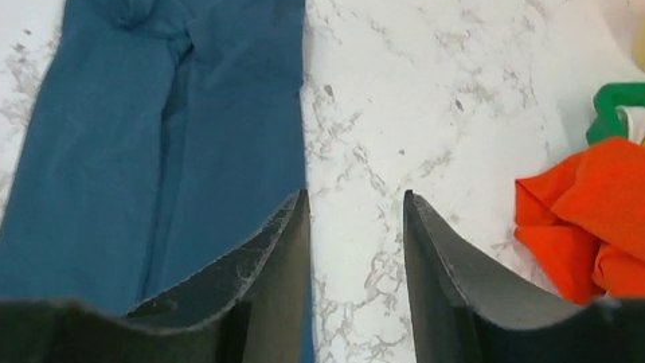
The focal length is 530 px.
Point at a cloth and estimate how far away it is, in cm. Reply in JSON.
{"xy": [163, 152], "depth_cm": 45.7}
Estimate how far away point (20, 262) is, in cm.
40.1
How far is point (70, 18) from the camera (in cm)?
50.4
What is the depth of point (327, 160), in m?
0.47
